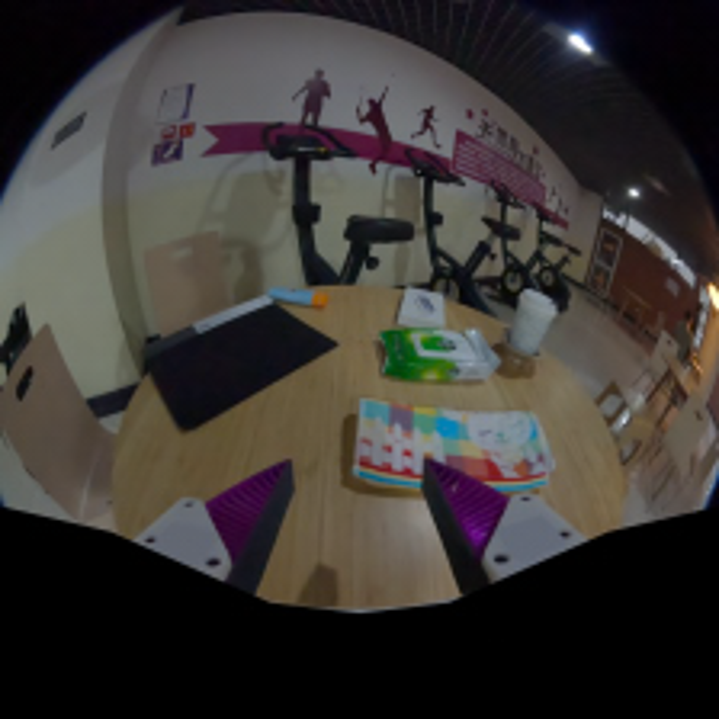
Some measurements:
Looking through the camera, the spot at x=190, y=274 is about 1.07m away.
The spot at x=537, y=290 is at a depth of 2.59m.
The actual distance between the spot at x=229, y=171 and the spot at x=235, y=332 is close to 1.52m.
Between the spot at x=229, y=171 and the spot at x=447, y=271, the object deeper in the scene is the spot at x=447, y=271.
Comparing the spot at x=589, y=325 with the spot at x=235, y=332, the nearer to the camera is the spot at x=235, y=332.
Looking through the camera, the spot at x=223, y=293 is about 1.24m away.
